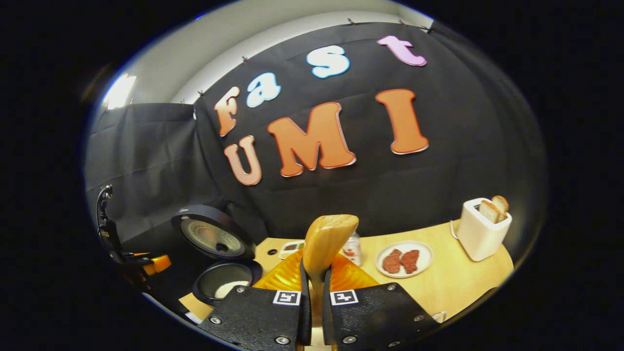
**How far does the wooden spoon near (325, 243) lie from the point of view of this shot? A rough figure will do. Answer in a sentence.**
From the viewpoint of this photo, the wooden spoon near (325, 243) is 0.09 meters away.

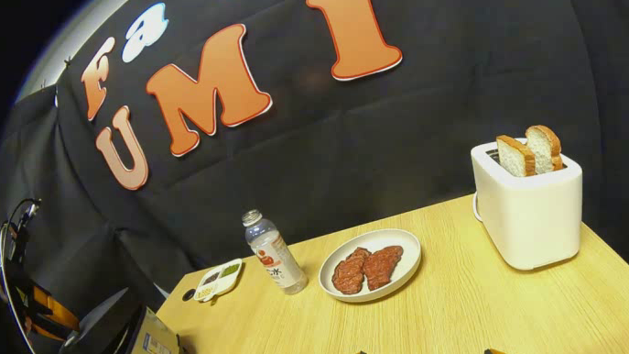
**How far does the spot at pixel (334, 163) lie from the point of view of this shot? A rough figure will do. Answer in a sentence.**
From the viewpoint of this photo, the spot at pixel (334, 163) is 0.74 meters away.

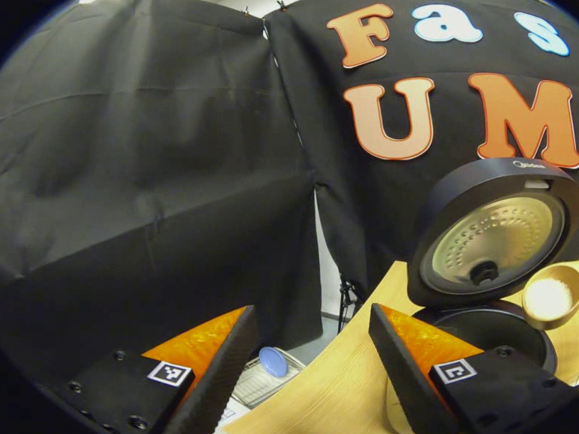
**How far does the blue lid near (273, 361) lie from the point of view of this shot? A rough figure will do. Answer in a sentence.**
From the viewpoint of this photo, the blue lid near (273, 361) is 1.10 meters away.

